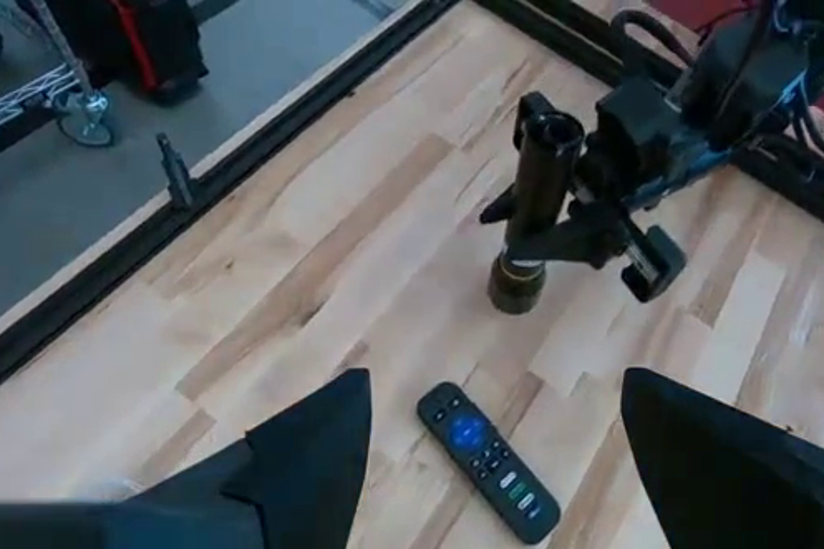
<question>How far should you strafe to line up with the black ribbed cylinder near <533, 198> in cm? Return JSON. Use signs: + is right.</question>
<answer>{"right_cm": 4.4}</answer>
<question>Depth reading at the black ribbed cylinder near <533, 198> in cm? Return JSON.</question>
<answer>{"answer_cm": 37.4}</answer>
